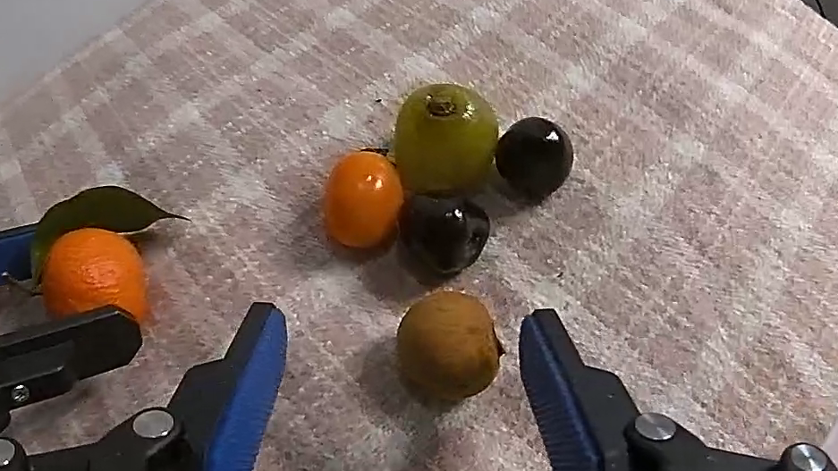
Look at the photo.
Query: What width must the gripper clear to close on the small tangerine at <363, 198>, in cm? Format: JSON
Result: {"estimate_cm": 2.3}
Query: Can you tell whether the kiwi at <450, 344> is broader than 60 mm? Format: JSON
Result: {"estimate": false}
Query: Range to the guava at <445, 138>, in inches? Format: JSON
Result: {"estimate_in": 6.3}
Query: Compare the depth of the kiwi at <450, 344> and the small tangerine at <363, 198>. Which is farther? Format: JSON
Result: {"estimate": "small tangerine"}
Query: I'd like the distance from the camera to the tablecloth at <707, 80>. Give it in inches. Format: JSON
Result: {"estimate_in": 7.3}
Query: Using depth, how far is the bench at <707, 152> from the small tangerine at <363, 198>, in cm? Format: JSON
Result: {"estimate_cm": 11.8}
